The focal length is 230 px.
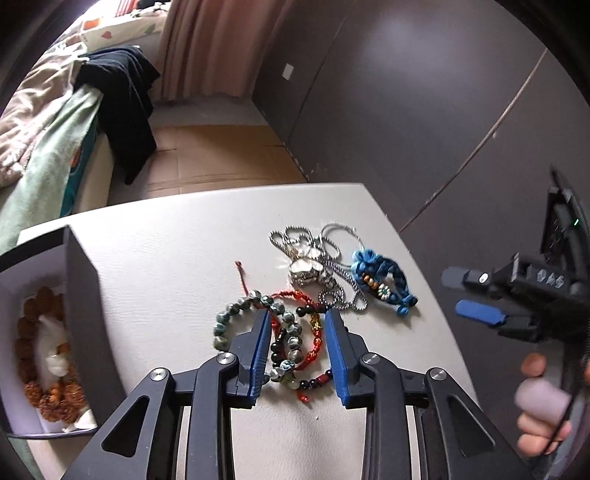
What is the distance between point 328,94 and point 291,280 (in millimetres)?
883

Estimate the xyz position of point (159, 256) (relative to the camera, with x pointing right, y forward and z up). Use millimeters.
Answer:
(-107, 153, 0)

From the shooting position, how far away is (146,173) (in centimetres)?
71.8

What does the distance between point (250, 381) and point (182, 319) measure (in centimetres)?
9.8

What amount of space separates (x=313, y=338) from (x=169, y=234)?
0.142 m

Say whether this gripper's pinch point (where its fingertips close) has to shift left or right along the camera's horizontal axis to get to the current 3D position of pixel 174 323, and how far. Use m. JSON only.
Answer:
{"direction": "left", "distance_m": 0.083}

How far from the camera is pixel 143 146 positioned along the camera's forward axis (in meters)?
0.673

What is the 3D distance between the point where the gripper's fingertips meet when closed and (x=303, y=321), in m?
0.041

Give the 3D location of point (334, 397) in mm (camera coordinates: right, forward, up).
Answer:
(28, 143, -104)

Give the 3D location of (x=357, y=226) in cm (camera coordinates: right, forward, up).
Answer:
(6.8, 24.5, 3.3)

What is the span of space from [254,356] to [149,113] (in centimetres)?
112.1

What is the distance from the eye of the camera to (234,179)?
33.50 inches

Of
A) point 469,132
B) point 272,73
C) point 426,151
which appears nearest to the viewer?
point 469,132

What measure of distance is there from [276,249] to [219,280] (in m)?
0.057

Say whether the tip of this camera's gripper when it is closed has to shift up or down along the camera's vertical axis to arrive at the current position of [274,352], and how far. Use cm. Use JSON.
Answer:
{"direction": "down", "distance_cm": 3.2}

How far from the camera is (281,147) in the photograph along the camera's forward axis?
1.089 meters

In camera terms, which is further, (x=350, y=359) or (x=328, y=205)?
(x=328, y=205)

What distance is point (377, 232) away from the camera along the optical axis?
0.252 meters

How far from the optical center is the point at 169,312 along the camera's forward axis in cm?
13.6

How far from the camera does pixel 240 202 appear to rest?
20.8 cm

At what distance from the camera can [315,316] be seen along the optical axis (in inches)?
6.74

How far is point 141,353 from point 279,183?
2.918ft

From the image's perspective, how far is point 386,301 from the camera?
0.629 feet

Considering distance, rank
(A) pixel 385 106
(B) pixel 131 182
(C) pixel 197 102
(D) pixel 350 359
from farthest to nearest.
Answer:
(C) pixel 197 102 > (B) pixel 131 182 > (A) pixel 385 106 > (D) pixel 350 359

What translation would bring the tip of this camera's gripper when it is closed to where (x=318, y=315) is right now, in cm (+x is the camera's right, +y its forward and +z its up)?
(1.7, 4.2, -1.1)

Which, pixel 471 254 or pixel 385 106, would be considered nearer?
pixel 471 254

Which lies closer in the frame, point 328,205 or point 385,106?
point 328,205
